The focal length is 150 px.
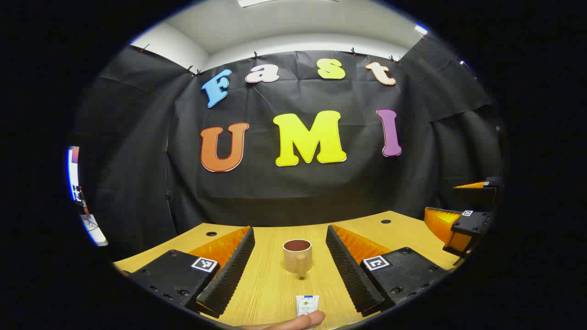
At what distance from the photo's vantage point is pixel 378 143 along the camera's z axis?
681 millimetres

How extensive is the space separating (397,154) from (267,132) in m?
0.715

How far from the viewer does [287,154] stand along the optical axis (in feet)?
2.243

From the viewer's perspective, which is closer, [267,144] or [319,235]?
[319,235]

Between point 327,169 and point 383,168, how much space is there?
32.7 centimetres

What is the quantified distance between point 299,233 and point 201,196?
0.538 metres

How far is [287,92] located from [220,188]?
0.686m

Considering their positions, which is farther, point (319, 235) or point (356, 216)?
point (356, 216)

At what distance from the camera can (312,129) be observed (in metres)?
0.695

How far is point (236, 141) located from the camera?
687mm

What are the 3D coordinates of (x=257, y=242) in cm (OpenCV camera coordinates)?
(-12.0, 29.8, 45.2)

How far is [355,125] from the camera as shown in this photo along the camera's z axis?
2.362 ft

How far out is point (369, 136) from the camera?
69.2 centimetres

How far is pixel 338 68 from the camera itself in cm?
74.3

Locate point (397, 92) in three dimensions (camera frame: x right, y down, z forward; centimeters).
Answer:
(68.7, -56.3, 64.2)

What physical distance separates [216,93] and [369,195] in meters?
1.161

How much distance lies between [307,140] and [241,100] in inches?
18.81

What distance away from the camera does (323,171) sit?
0.676 meters

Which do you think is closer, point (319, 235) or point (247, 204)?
point (319, 235)

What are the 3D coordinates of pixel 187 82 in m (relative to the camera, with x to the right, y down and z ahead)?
(-0.853, -0.804, 0.765)

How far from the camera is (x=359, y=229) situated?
0.494m
